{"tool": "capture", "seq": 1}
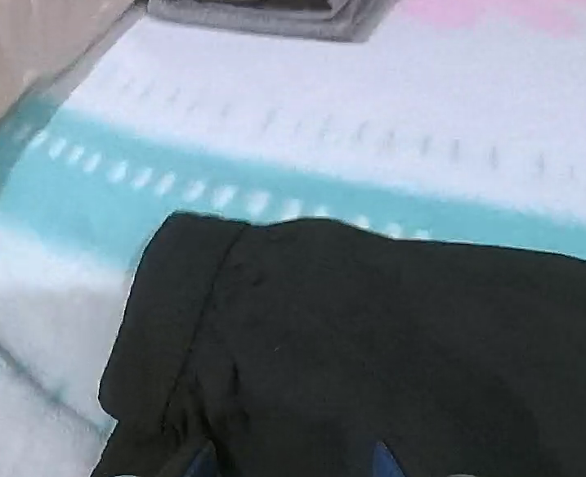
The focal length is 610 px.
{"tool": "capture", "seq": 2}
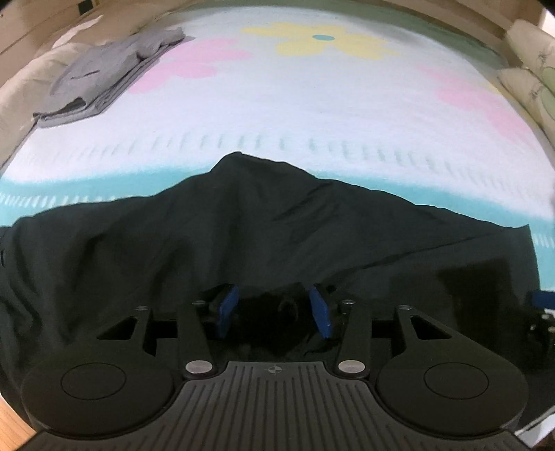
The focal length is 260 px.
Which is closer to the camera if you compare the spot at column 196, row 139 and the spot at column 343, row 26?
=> The spot at column 196, row 139
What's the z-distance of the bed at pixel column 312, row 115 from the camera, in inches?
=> 12.2 in
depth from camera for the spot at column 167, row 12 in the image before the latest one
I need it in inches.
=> 17.6 in
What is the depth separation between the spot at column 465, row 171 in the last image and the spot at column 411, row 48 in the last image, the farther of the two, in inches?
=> 9.8 in
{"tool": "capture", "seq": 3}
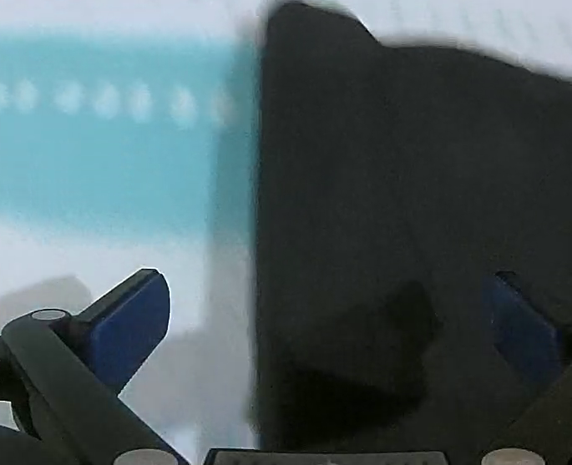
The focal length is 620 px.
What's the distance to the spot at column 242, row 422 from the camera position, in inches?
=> 8.8 in
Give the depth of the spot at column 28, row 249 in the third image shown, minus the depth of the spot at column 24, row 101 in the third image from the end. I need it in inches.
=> -5.8 in
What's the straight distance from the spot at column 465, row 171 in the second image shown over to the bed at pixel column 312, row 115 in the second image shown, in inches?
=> 9.0 in
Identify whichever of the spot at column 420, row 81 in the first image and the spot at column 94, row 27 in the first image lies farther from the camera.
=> The spot at column 94, row 27 in the first image
